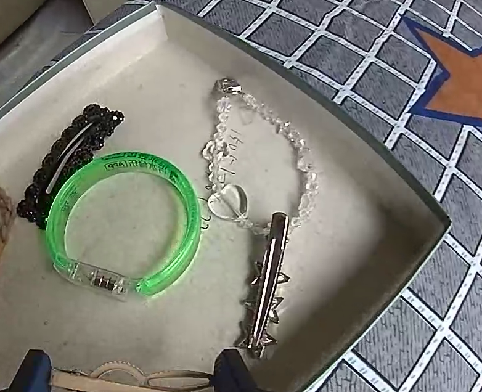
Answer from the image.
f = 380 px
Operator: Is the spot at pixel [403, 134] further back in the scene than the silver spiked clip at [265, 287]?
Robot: Yes.
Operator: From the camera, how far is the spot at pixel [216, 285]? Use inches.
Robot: 6.7
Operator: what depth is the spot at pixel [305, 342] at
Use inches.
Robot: 6.3
